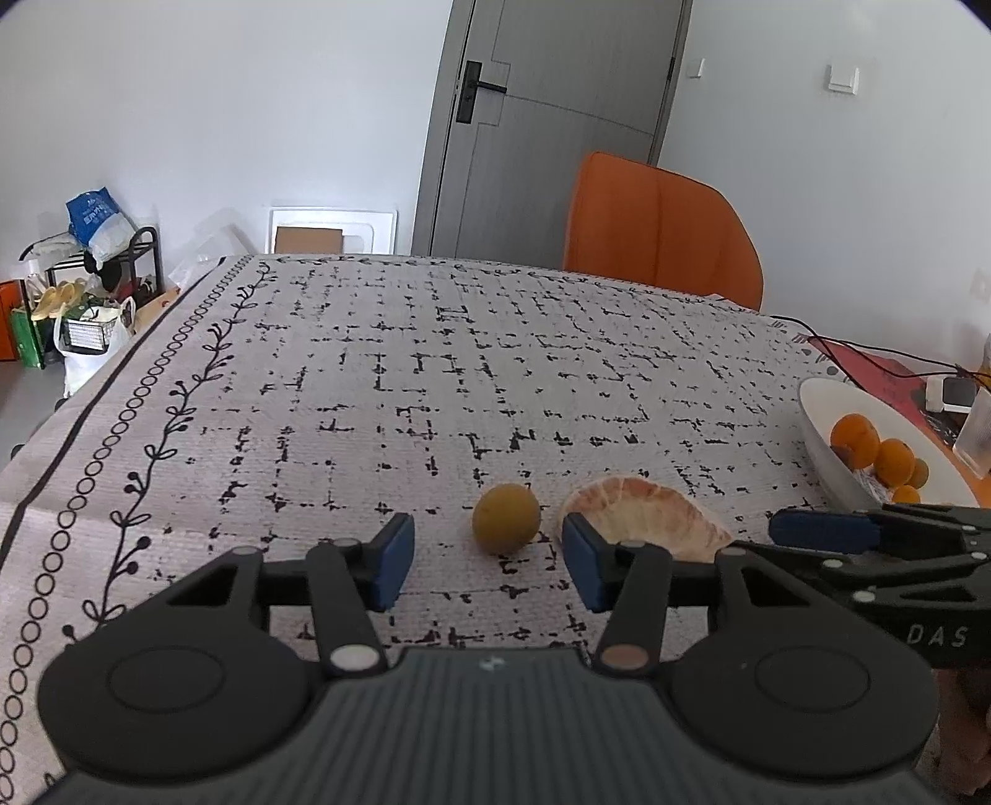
Horizontally in the image, the plate at (824,398) is, relative to the grey patterned cloth at (301,400), to the right.
Horizontal move in the image needed to bring the plate at (824,398) to the small yellow-orange round fruit at (507,513): left.
Compared with the small yellow-orange round fruit at (507,513), the plate at (824,398) is, in distance from the camera, farther.
